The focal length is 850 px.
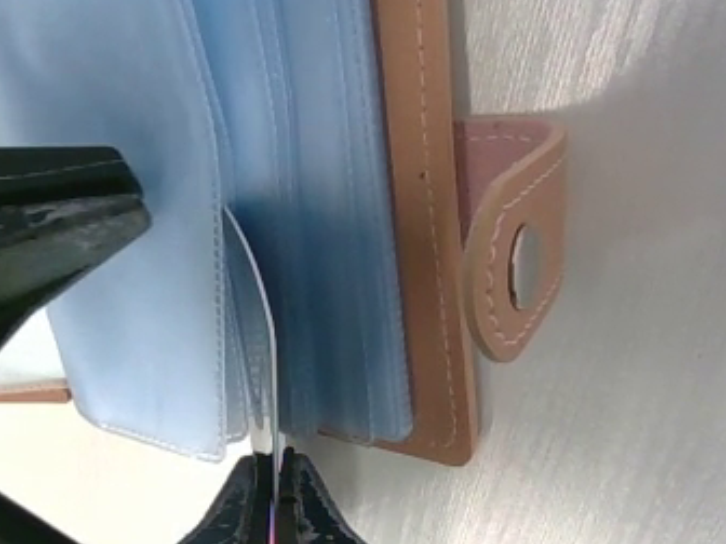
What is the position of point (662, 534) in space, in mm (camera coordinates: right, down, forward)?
(51, 45, 144)

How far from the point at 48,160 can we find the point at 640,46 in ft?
0.29

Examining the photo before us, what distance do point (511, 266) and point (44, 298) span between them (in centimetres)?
8.4

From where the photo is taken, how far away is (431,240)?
13.7cm

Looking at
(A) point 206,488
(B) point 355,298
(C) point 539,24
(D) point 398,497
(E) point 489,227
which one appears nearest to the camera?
(E) point 489,227

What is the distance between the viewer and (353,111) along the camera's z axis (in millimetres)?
133

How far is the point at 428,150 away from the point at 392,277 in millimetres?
23

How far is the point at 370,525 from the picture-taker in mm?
177

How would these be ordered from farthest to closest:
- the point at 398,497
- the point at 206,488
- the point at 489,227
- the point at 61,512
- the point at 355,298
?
the point at 61,512
the point at 206,488
the point at 398,497
the point at 355,298
the point at 489,227

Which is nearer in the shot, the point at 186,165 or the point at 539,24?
the point at 539,24

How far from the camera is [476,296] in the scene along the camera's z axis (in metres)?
0.10

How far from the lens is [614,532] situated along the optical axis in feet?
0.49

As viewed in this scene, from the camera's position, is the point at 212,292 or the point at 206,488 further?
the point at 206,488

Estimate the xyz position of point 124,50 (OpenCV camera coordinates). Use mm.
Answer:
(-40, -37, 142)

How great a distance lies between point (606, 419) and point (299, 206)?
0.06m

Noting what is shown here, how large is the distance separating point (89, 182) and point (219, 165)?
2.2 cm

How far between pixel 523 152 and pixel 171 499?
0.13 m

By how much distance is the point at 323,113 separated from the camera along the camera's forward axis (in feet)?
0.45

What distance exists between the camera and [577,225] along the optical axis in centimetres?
13.1

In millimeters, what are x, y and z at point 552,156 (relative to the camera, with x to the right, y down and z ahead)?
(25, -15, 117)

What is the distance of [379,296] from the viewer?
0.471ft

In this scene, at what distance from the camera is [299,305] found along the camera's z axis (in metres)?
0.15

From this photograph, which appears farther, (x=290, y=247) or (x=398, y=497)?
(x=398, y=497)
